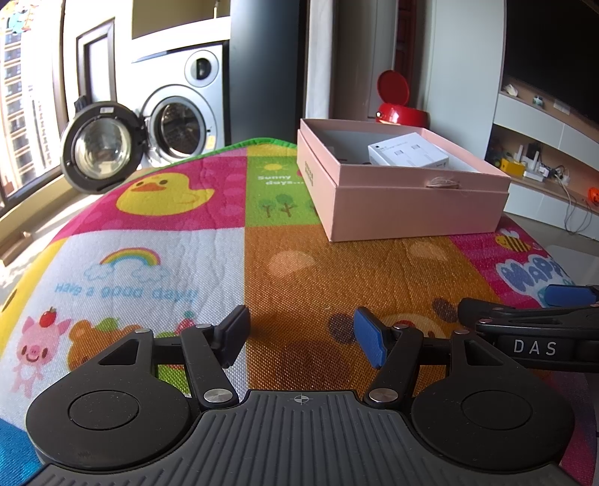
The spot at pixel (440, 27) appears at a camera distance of 1.042 meters.
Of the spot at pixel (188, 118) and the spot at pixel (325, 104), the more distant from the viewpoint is the spot at pixel (188, 118).
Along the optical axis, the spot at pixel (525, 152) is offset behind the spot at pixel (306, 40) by 0.575 meters.
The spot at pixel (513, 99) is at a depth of 1.136 meters.
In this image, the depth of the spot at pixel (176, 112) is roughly 1.282 meters.
